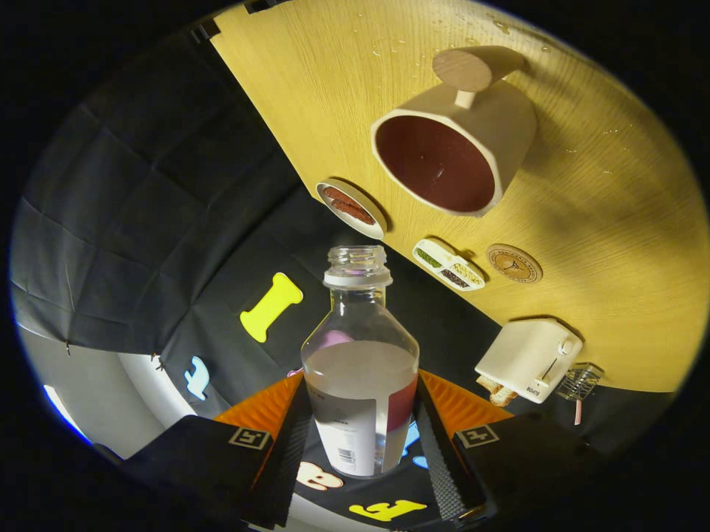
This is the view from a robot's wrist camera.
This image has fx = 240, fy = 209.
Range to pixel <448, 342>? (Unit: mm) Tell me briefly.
Estimated at 667 millimetres.

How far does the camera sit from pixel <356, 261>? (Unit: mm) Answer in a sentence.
The depth is 118 millimetres.

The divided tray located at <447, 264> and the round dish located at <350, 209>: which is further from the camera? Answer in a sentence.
The round dish is the farther one.

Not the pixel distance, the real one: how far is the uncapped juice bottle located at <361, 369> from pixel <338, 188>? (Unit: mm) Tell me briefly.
Close to 484 millimetres.

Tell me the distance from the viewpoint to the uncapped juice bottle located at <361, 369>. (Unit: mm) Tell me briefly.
About 101 millimetres from the camera.

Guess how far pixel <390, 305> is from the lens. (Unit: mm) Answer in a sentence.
I'd say 757 millimetres.

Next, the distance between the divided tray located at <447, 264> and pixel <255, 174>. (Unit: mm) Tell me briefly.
Close to 864 millimetres.

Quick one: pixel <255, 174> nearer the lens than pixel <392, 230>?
No.

